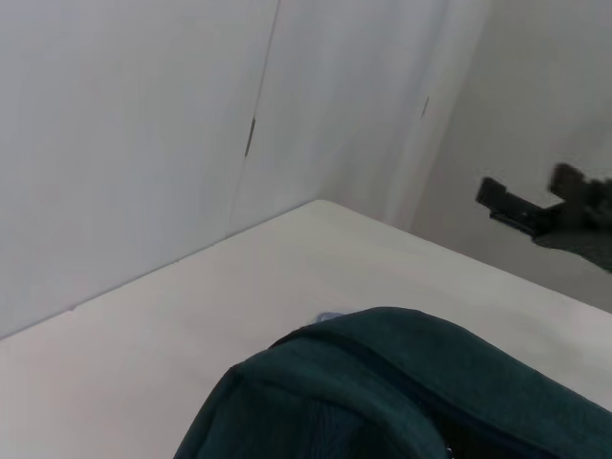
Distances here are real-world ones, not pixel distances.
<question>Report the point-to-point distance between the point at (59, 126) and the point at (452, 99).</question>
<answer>126.2 cm</answer>
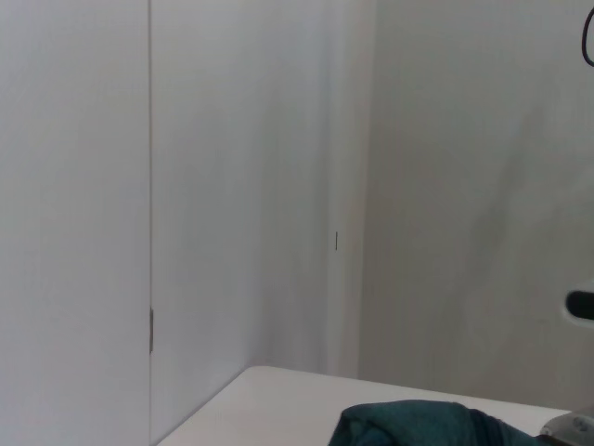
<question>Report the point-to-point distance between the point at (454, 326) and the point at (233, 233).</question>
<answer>99.2 cm</answer>
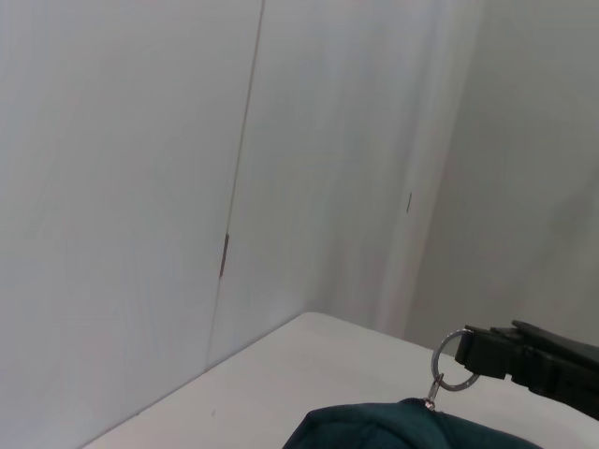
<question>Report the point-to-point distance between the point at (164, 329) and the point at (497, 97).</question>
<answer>119.5 cm</answer>
